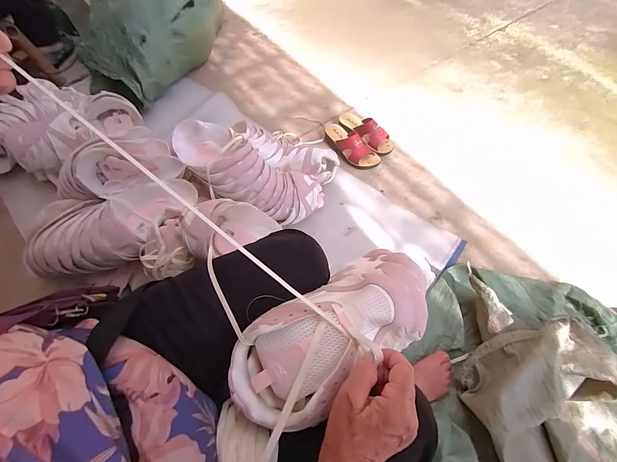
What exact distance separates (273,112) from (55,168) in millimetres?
719

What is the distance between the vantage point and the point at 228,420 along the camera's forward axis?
346 mm

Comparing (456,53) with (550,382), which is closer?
(550,382)

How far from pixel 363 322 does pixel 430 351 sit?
50.0 cm

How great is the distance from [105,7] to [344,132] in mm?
896

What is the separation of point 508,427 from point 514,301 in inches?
12.98

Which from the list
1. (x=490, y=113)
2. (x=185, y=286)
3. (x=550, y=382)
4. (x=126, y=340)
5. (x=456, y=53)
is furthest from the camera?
(x=456, y=53)

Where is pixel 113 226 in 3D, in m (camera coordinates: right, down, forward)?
(-0.419, -0.009, 0.647)

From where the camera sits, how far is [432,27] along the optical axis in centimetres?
144.9

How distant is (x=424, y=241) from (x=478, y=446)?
1.580 feet

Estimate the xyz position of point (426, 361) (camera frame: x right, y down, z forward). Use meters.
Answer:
(0.277, 0.305, 0.704)

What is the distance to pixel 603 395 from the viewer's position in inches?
23.57

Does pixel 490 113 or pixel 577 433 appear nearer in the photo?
pixel 577 433

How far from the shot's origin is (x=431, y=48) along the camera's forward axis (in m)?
1.351

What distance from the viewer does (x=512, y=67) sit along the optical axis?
4.247 ft

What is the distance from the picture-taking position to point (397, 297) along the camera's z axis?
1.124ft

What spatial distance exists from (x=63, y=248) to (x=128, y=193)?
174 millimetres

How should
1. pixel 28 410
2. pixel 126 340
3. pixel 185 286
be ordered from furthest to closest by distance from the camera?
pixel 185 286, pixel 126 340, pixel 28 410

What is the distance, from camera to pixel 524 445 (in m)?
0.603

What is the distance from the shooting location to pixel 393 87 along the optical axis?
48.41 inches

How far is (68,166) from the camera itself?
70.5 centimetres

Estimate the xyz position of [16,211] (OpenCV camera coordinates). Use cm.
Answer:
(-95.5, -6.2, 98.2)

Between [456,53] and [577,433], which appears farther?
[456,53]
